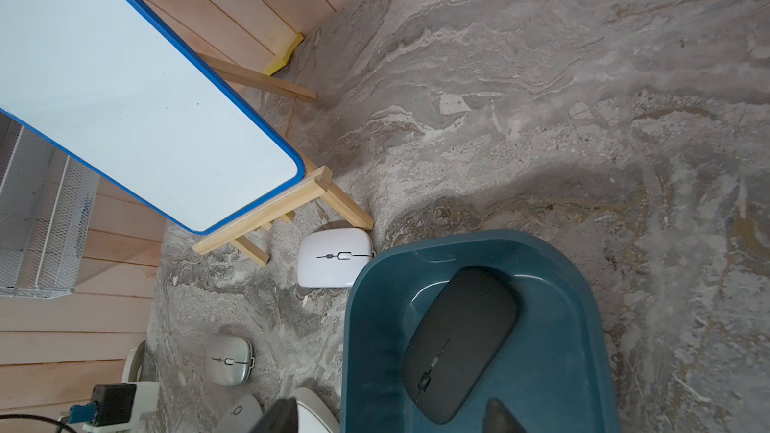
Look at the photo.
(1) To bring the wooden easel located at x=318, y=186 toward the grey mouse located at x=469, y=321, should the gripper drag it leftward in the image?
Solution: no
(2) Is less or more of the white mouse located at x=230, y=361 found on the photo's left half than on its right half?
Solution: more
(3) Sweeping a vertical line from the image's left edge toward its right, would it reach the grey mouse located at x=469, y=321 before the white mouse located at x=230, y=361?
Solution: no
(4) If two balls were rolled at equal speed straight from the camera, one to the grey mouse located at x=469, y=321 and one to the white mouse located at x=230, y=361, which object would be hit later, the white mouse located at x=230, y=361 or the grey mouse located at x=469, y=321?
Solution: the white mouse
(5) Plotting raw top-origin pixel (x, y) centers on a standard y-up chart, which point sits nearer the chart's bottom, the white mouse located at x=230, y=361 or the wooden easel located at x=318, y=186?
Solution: the wooden easel
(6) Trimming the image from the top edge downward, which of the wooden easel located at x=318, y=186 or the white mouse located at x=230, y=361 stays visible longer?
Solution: the white mouse
